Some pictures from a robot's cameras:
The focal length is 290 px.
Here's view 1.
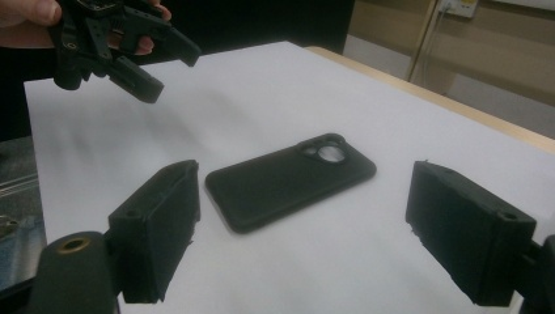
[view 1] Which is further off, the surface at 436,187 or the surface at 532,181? The surface at 532,181.
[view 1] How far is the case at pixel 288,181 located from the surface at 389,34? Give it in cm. About 179.0 centimetres.
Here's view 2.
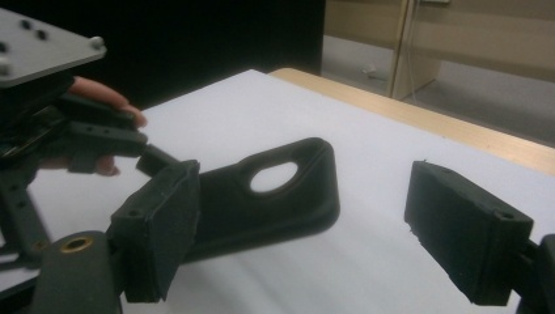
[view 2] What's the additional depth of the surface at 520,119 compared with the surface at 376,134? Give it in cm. About 119.1 centimetres.
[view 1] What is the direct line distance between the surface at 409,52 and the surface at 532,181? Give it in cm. About 161.1 centimetres.
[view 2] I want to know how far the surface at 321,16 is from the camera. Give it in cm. About 130.2 centimetres.
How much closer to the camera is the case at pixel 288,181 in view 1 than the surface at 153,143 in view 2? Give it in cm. 12.0 centimetres.
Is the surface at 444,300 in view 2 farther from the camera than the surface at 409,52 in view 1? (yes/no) No.
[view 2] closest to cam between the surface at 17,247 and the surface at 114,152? The surface at 17,247.
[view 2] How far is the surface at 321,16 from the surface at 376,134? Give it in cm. About 111.2 centimetres.
